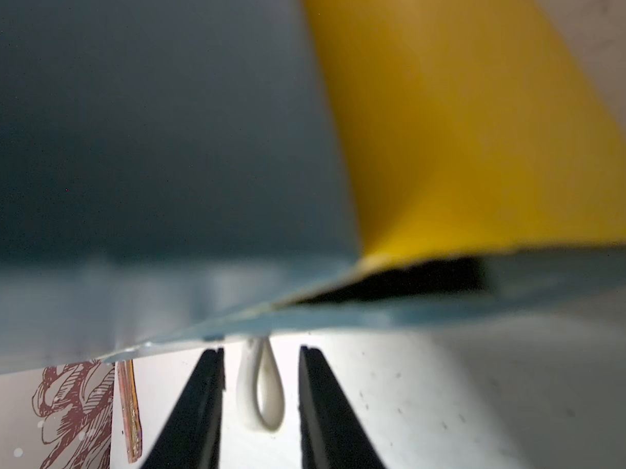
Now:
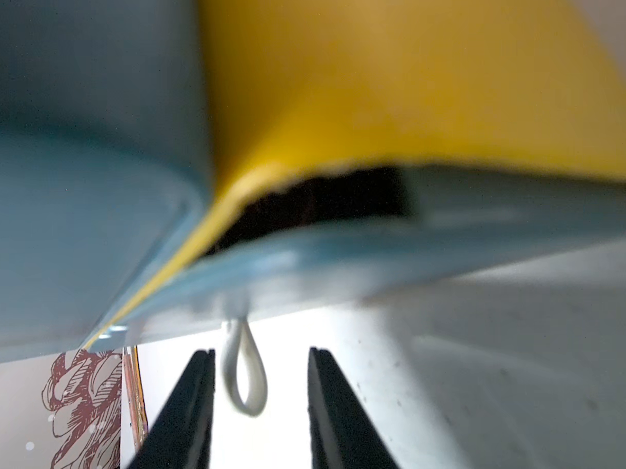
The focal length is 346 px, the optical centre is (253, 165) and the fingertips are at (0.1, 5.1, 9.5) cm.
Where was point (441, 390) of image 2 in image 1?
[439, 399]
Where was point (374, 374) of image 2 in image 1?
[376, 384]
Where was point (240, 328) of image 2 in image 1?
[261, 344]
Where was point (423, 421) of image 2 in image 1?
[421, 427]
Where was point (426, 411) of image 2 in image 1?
[425, 418]
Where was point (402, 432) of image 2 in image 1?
[402, 438]
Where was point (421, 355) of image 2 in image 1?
[423, 368]
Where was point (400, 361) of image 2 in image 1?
[401, 372]
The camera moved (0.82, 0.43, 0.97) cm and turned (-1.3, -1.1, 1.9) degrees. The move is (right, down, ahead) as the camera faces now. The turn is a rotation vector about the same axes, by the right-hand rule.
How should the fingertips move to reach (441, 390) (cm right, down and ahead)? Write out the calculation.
In image 1: (439, 399)
Lens distortion: small
With the camera's turn undone = (439, 399) rotated by (1.3, 1.1, -1.9) degrees = (452, 384)
Disparity in x = 452 - 441 = 11 px
Pixels from centre = 452 - 253 = 199 px
Depth = (focal length * move right - pixels from centre * move ahead) / disparity = (346 * 0.82 - 199 * 0.97) / 11 = (283.72 - 193.03) / 11 = 90.69 / 11 = 8.2 cm
Right of the camera: about 4.5 cm
Down from the camera: about 5.0 cm
From the fingertips = (right, down, depth) - fingertips = (4.5, 5.0, 8.2) - (0.1, 5.1, 9.5) = (4.4, -0.1, -1.3) cm
Between the fingers? maybe
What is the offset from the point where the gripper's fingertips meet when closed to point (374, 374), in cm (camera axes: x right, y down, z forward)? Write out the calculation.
In image 1: (376, 384)
Lens distortion: small
With the camera's turn undone = (376, 384) rotated by (1.3, 1.1, -1.9) degrees = (389, 370)
Disparity in x = 389 - 374 = 15 px
Pixels from centre = 389 - 253 = 136 px
Depth = (focal length * move right - pixels from centre * move ahead) / disparity = (346 * 0.82 - 136 * 0.97) / 15 = (283.72 - 131.92) / 15 = 151.8 / 15 = 10.1 cm
Right of the camera: about 3.5 cm
Down from the camera: about 5.7 cm
From the fingertips = (right, down, depth) - fingertips = (3.5, 5.7, 10.1) - (0.1, 5.1, 9.5) = (3.4, 0.6, 0.6) cm
Between the fingers? maybe
